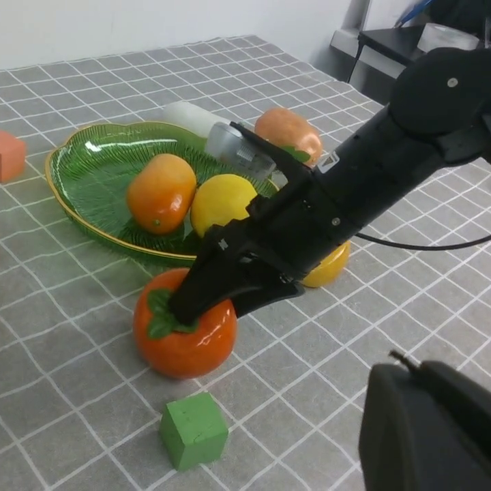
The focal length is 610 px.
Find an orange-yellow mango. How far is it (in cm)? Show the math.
Pixel: (161, 192)
Edge pixels: (143, 228), (179, 157)
Size in the image = sqrt((179 - 143)^2 + (228 - 157)^2) = 80 px
True size ≈ 8.8 cm
Distance = focal length * true size / size in the image = 610 * 8.8 / 80 = 67.1 cm
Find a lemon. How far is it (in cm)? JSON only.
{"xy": [223, 202], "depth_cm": 61.1}
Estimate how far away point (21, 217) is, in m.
0.64
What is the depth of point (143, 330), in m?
0.48
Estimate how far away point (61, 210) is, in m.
0.66
